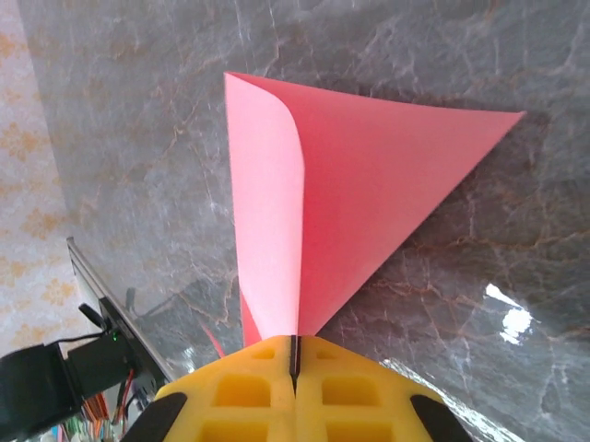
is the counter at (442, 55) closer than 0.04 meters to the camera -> No.
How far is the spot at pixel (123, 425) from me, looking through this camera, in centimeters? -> 48.0 centimeters.
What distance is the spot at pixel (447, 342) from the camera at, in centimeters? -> 11.3 centimeters.
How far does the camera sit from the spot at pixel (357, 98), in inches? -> 4.4 inches.
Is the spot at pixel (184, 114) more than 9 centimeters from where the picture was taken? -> Yes.
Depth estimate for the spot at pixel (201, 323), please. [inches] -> 10.4 inches.
